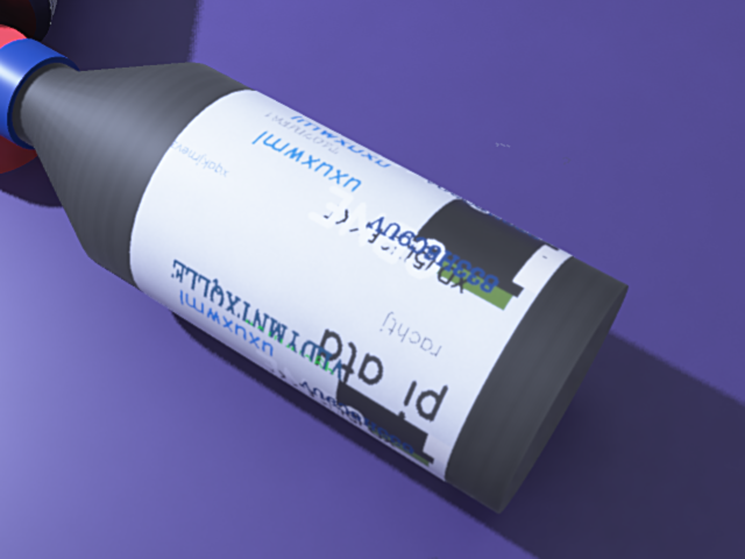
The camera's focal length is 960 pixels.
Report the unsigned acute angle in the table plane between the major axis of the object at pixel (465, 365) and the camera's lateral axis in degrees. 33
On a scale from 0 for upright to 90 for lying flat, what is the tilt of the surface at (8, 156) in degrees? 0
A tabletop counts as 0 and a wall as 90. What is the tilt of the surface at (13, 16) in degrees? 90
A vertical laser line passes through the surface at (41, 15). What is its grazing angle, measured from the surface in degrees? 8
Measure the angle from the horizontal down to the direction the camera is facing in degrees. 59
